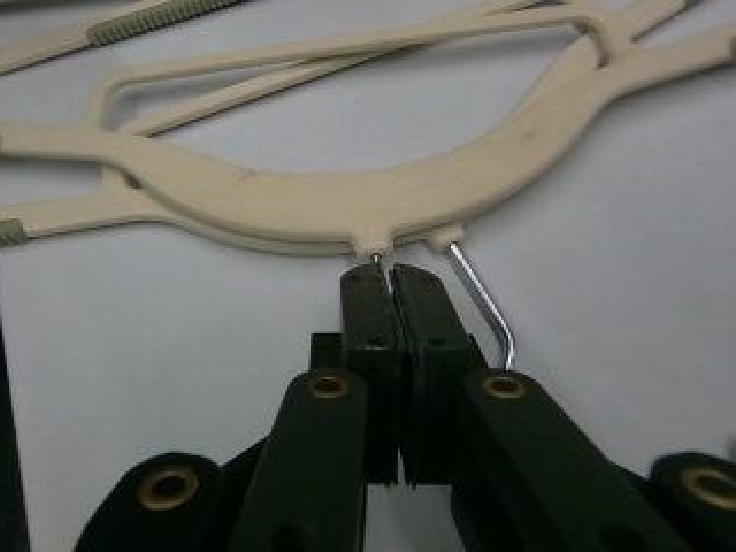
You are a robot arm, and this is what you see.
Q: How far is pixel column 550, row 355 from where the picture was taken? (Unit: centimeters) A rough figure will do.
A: About 11 cm
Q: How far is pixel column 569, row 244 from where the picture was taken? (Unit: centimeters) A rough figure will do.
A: About 12 cm
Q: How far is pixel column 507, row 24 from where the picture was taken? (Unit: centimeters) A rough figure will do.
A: About 16 cm
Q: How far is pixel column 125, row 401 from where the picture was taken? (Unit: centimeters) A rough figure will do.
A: About 11 cm
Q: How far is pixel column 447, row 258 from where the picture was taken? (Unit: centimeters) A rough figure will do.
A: About 12 cm
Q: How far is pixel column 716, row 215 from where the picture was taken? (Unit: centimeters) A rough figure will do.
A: About 12 cm
